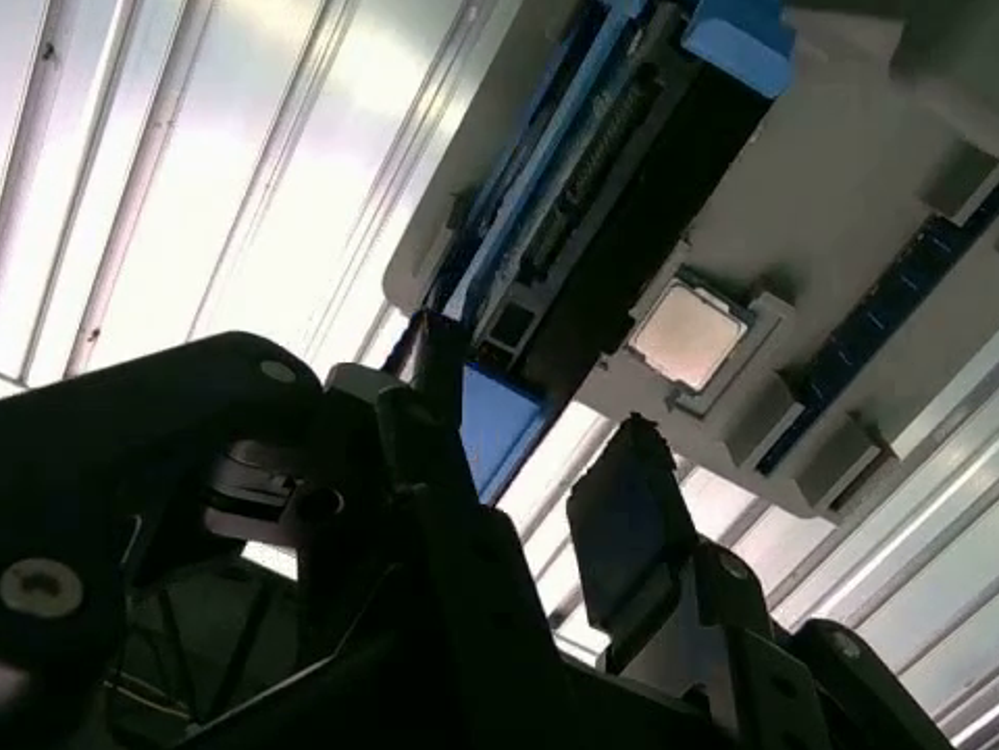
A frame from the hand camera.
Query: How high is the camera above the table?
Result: about 11.9 inches
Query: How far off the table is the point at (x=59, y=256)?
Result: about 0.0 inches
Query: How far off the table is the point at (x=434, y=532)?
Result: about 9.1 inches
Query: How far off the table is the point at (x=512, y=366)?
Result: about 6.2 inches
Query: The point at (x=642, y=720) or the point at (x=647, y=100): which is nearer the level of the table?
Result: the point at (x=647, y=100)
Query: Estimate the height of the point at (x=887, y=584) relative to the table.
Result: about 0.0 inches
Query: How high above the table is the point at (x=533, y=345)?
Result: about 6.2 inches
